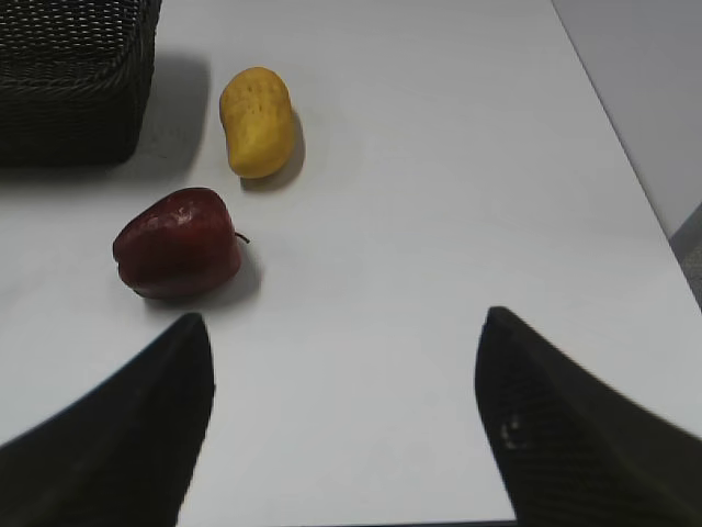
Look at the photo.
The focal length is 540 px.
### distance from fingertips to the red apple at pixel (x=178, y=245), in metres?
0.239 metres.

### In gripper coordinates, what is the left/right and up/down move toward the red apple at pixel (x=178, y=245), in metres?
Left by 0.101 metres, then down by 0.066 metres.

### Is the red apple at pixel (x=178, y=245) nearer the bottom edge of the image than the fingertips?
No.

